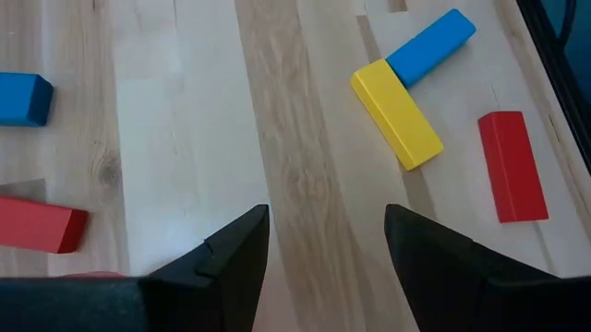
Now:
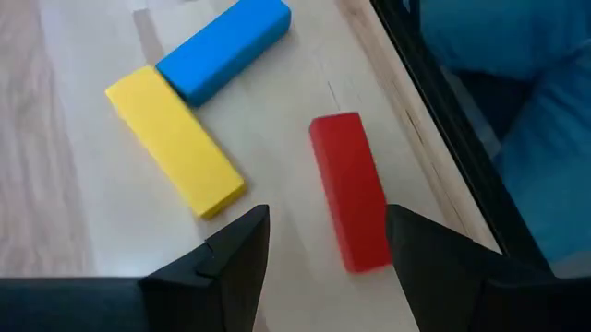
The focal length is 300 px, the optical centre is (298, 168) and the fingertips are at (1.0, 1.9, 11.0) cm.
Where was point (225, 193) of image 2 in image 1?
[434, 154]
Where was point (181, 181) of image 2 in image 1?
[406, 142]
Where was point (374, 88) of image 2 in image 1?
[525, 93]
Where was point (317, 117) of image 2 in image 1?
[495, 111]
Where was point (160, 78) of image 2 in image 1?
[390, 69]
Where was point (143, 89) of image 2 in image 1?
[380, 75]
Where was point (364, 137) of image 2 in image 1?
[525, 132]
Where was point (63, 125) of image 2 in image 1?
[316, 92]
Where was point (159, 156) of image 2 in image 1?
[392, 123]
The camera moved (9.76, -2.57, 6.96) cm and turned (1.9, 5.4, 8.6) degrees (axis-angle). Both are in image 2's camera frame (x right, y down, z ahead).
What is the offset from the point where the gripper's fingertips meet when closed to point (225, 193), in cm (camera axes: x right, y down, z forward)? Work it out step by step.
Same point in image 1: (434, 154)
Lens distortion: small
With the camera's turn undone = (434, 154) rotated by (-1.9, -5.4, -8.6) degrees = (398, 147)
Disparity in x = 398 - 225 = 173 px
Pixels from centre = 398 - 298 = 100 px
Depth = (focal length * move right - pixels from centre * move ahead) / disparity = (300 * 9.76 - 100 * 6.96) / 173 = (2928 - 696) / 173 = 2232 / 173 = 12.9 cm
Right of the camera = (x - centre x) * depth / focal length = (225 - 298) * 12.9 / 300 = -3.1 cm
Down from the camera = (y - centre y) * depth / focal length = (193 - 168) * 12.9 / 300 = 1.1 cm
Offset = (right, down, depth) - fingertips = (-3.1, 1.1, 12.9) - (1.0, 1.9, 11.0) = (-4.1, -0.8, 1.9) cm
Between the fingers? no
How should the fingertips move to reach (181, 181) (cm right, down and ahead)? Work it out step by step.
Same point in image 1: (406, 142)
Lens distortion: small
With the camera's turn undone = (406, 142) rotated by (-1.9, -5.4, -8.6) degrees = (371, 139)
Disparity in x = 371 - 181 = 190 px
Pixels from centre = 371 - 298 = 73 px
Depth = (focal length * move right - pixels from centre * move ahead) / disparity = (300 * 9.76 - 73 * 6.96) / 190 = (2928 - 508.08) / 190 = 2419.92 / 190 = 12.7 cm
Right of the camera = (x - centre x) * depth / focal length = (181 - 298) * 12.7 / 300 = -5.0 cm
Down from the camera = (y - centre y) * depth / focal length = (181 - 168) * 12.7 / 300 = 0.6 cm
Offset = (right, down, depth) - fingertips = (-5.0, 0.6, 12.7) - (1.0, 1.9, 11.0) = (-6.0, -1.3, 1.7) cm
Between the fingers? no
